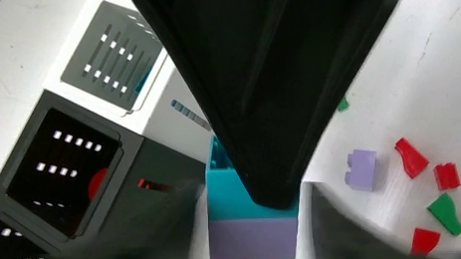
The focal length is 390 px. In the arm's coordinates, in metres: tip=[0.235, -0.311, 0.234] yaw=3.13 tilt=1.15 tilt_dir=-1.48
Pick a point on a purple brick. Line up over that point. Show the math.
Purple brick: pixel (254, 237)
Going straight down, the gripper lands at: (251, 190)
Offset right in the image ≈ 0.003 m
Offset up in the image ≈ -0.018 m
Image right, in the arm's axes = (cos(yaw), sin(yaw)) = (cos(3.13), sin(3.13)) = (-1.000, 0.012)
Image up, in the arm's axes = (-sin(yaw), cos(yaw)) = (-0.012, -1.000)
Move = offset right × image right + offset up × image up = 0.003 × (-1.000, 0.012) + (-0.018) × (-0.012, -1.000) = (-0.003, 0.018) m
New position = tip + move = (0.235, -0.311) + (-0.003, 0.018) = (0.232, -0.293) m
Distance to move = √((-0.003)² + 0.018²) = 0.018 m
Lined up before moving (within 0.02 m)? 0.018 < 0.02, so yes
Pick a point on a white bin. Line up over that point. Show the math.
White bin: pixel (114, 63)
Going straight down, the gripper lands at: (251, 190)
Offset right in the image ≈ -0.166 m
Offset up in the image ≈ 0.138 m
Image right, in the arm's axes = (cos(yaw), sin(yaw)) = (cos(3.13), sin(3.13)) = (-1.000, 0.012)
Image up, in the arm's axes = (-sin(yaw), cos(yaw)) = (-0.012, -1.000)
Move = offset right × image right + offset up × image up = -0.166 × (-1.000, 0.012) + 0.138 × (-0.012, -1.000) = (0.164, -0.140) m
New position = tip + move = (0.235, -0.311) + (0.164, -0.140) = (0.399, -0.451) m
Distance to move = √(0.164² + (-0.140)²) = 0.216 m
Lined up before moving (within 0.02 m)? 0.216 ≥ 0.02, so no
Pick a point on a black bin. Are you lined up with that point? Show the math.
Black bin: pixel (63, 161)
Going straight down, the gripper lands at: (251, 190)
Offset right in the image ≈ -0.207 m
Offset up in the image ≈ 0.050 m
Image right, in the arm's axes = (cos(yaw), sin(yaw)) = (cos(3.13), sin(3.13)) = (-1.000, 0.012)
Image up, in the arm's axes = (-sin(yaw), cos(yaw)) = (-0.012, -1.000)
Move = offset right × image right + offset up × image up = -0.207 × (-1.000, 0.012) + 0.050 × (-0.012, -1.000) = (0.206, -0.052) m
New position = tip + move = (0.235, -0.311) + (0.206, -0.052) = (0.441, -0.363) m
Distance to move = √(0.206² + (-0.052)²) = 0.212 m
Lined up (within 0.02 m)? 0.212 ≥ 0.02, so no
